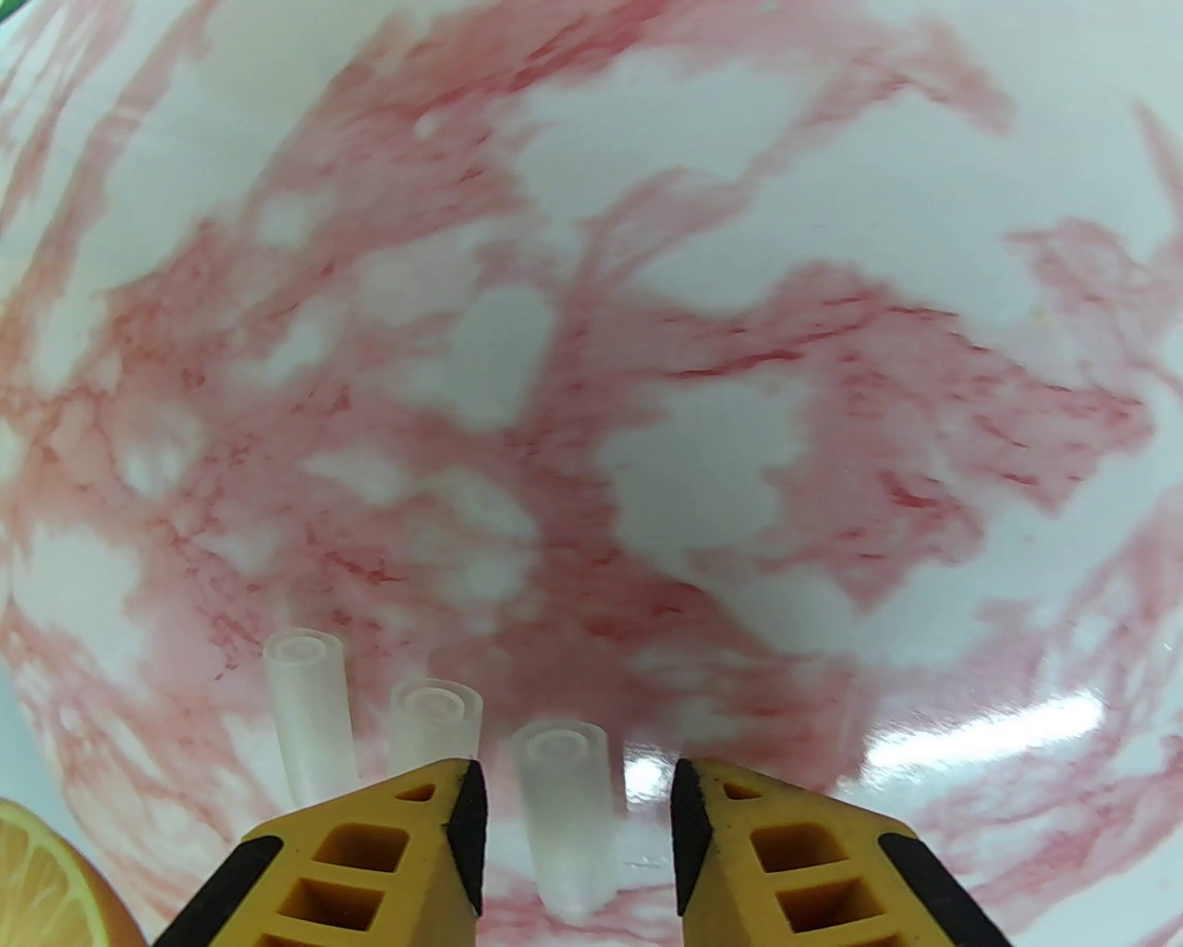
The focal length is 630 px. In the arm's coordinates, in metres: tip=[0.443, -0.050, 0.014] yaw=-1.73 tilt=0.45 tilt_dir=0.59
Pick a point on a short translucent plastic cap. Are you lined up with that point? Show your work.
Short translucent plastic cap: pixel (301, 658)
Where the gripper would land: (552, 749)
Gap right in the picture ≈ -0.045 m
Gap up in the picture ≈ 0.011 m
Picture right, in the arm's axes = (cos(yaw), sin(yaw)) = (cos(-1.73), sin(-1.73)) = (-0.159, -0.987)
Picture up, in the arm's axes = (-sin(yaw), cos(yaw)) = (0.987, -0.159)
Move = gap right · picture right + gap up · picture up = -0.045 · (-0.159, -0.987) + 0.011 · (0.987, -0.159) = (0.018, 0.043) m
Goal = tip + move = (0.443, -0.050) + (0.018, 0.043) = (0.461, -0.007) m
Length of the move = √(0.018² + 0.043²) = 0.047 m
Lined up (within 0.02 m)? 0.047 ≥ 0.02, so no
